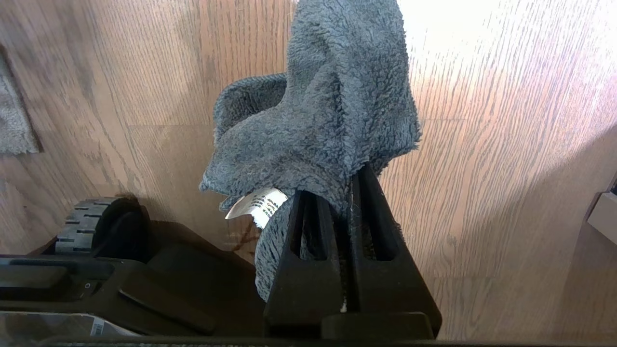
From the camera's viewpoint, the closer of the surface at x=484, y=62 and the surface at x=469, y=208 is the surface at x=484, y=62.
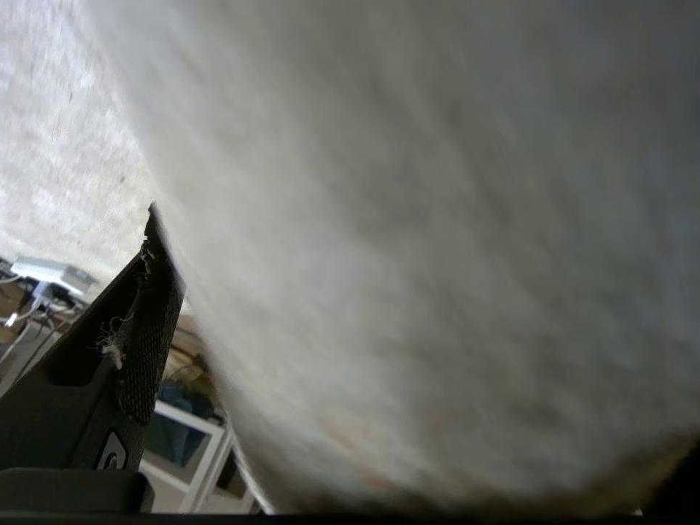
From the camera's viewpoint, the closer of the surface at x=101, y=162 and the surface at x=17, y=60 is the surface at x=17, y=60.
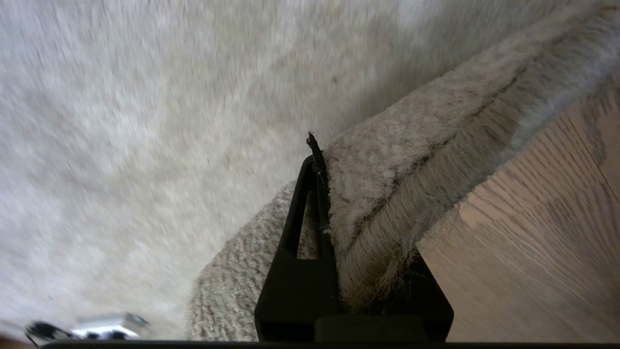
From the camera's viewpoint, the closer of the surface at x=154, y=144 and the surface at x=287, y=109 is the surface at x=287, y=109.
